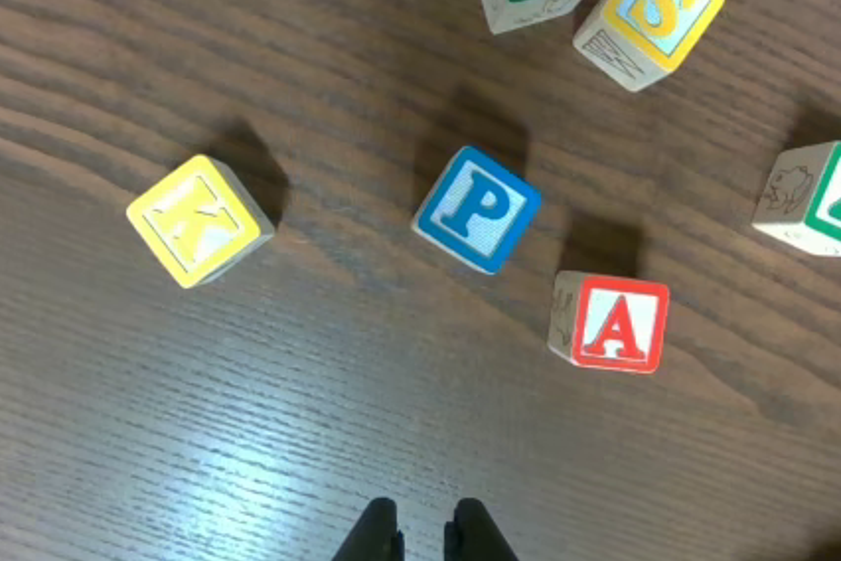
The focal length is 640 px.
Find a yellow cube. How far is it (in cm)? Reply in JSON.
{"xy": [198, 218], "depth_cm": 19.3}
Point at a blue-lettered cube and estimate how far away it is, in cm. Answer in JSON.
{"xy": [478, 210], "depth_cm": 19.8}
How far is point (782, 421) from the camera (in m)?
0.24
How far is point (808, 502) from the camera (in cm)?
25.0
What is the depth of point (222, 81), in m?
0.22
